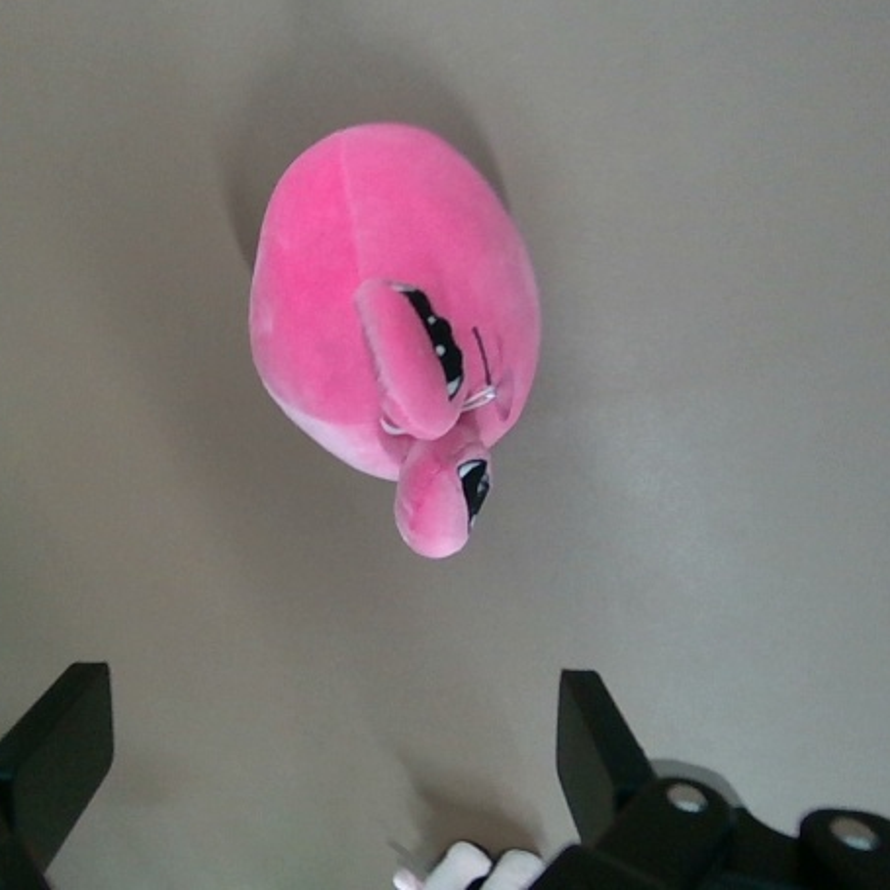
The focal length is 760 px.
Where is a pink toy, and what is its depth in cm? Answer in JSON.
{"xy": [398, 323], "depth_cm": 28.3}
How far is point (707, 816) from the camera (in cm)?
10.0
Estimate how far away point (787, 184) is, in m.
0.394
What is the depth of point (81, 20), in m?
0.399
